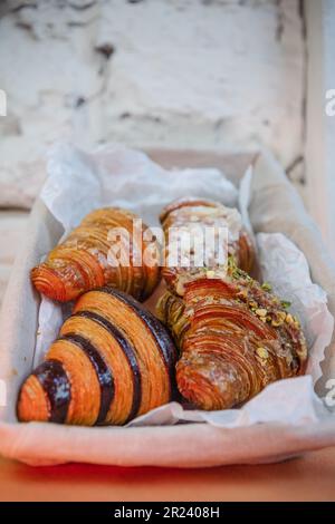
Question: How much is the width of the cream topped croissant @ (200, 226)?
Answer: roughly 8.2 centimetres

Question: 20 centimetres of clearance, enough for the pistachio topped croissant @ (231, 339)?
Answer: yes

Question: Not the length, the width: how wide is the croissant @ (102, 365)?
Answer: roughly 8.0 centimetres

Question: i need the depth for the cream topped croissant @ (200, 226)
Answer: roughly 81.1 centimetres

Question: How far does the pistachio topped croissant @ (231, 339) sit from the cream topped croissant @ (200, 226)?
Answer: roughly 19.0 centimetres

